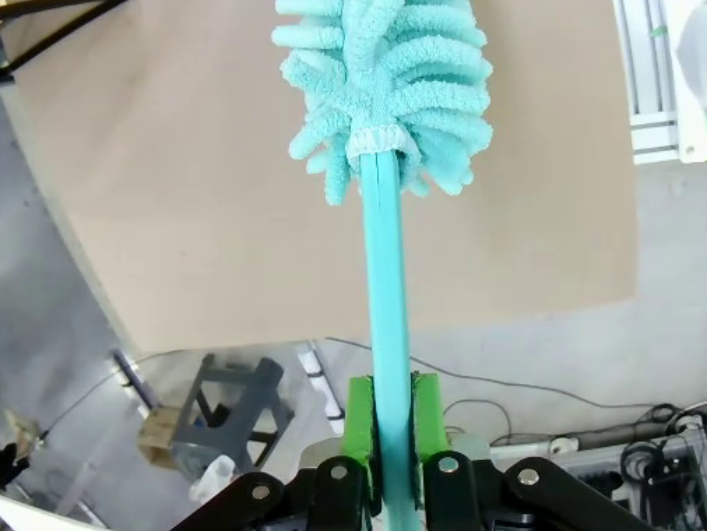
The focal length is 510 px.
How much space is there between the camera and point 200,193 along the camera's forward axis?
0.486m

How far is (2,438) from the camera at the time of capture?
291.0 cm

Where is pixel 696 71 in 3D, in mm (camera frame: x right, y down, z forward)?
(357, -201, 417)

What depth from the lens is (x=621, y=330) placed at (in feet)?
4.734

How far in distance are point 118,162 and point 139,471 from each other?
2630 millimetres

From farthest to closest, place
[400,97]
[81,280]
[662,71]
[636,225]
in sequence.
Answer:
1. [81,280]
2. [662,71]
3. [636,225]
4. [400,97]

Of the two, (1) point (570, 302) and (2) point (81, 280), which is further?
(2) point (81, 280)

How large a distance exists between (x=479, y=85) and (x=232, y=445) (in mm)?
1628

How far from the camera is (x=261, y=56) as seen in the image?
1.329 feet

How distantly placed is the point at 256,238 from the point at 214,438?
1301 millimetres

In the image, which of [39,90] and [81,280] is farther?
[81,280]

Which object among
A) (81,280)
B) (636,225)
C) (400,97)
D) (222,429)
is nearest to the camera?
(400,97)

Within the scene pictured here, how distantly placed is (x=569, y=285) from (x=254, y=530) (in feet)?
1.418

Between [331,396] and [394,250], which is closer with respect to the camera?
[394,250]

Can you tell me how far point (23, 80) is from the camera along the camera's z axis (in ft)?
1.509

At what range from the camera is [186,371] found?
200.7cm

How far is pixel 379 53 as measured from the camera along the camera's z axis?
0.123 m

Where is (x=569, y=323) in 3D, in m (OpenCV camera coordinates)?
(0.670, 0.182, 1.477)

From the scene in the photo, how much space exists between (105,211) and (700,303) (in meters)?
1.598

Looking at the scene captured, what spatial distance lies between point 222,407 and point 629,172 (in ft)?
5.958

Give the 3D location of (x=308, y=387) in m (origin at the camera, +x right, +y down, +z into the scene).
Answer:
(-0.172, 0.461, 1.877)

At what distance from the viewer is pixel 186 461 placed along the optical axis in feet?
5.385

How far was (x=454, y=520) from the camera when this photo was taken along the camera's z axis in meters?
0.086
